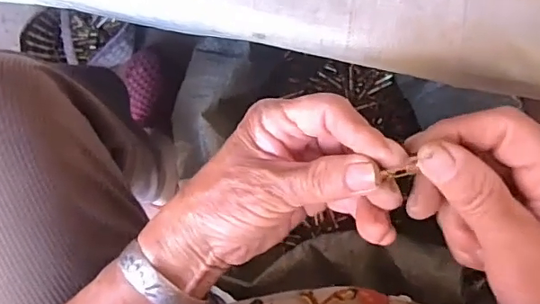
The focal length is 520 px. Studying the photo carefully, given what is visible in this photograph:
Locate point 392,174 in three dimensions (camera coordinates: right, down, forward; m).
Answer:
(0.058, 0.011, 0.249)

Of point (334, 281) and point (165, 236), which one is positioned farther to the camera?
point (334, 281)

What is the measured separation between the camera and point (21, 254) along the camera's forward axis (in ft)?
1.161

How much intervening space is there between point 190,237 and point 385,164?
0.372ft

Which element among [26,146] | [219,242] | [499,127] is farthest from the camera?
[26,146]

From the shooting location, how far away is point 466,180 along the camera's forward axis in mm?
236

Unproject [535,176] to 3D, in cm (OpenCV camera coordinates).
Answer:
(11.9, 1.1, 23.6)

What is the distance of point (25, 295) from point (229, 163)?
0.182 metres

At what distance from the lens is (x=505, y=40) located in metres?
0.359

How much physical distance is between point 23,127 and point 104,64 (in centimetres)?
39.5

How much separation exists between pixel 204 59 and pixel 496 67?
256 mm

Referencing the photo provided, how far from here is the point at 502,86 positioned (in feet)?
1.221

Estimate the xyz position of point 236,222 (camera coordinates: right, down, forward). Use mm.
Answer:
(-17, 36, 273)

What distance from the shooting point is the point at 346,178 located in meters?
0.250

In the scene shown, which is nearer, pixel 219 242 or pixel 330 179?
pixel 330 179

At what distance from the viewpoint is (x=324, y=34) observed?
36.7 cm

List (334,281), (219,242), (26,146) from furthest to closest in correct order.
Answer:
(334,281)
(26,146)
(219,242)

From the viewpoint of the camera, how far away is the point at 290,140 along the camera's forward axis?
0.280 m

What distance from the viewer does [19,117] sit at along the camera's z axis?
13.70 inches

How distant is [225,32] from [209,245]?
0.166 metres

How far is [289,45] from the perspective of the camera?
38.0 centimetres

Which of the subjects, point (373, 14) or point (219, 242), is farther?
point (373, 14)

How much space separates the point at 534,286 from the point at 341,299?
0.177m
